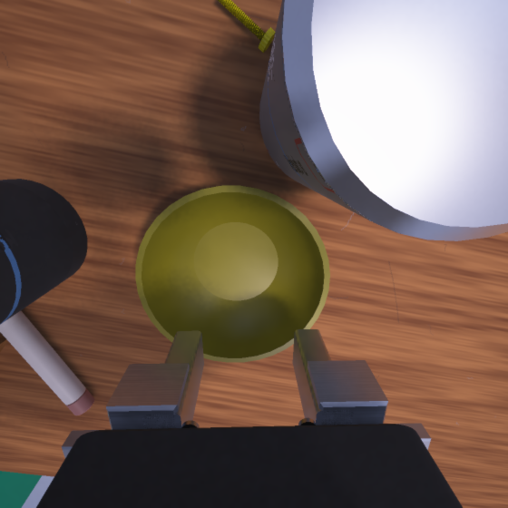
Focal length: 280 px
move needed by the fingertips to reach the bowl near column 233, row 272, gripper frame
left by 0.3 in, up by 0.7 in and forward by 2.0 in

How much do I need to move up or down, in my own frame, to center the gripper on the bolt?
up by 5.6 in

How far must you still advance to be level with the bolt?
1.9 in

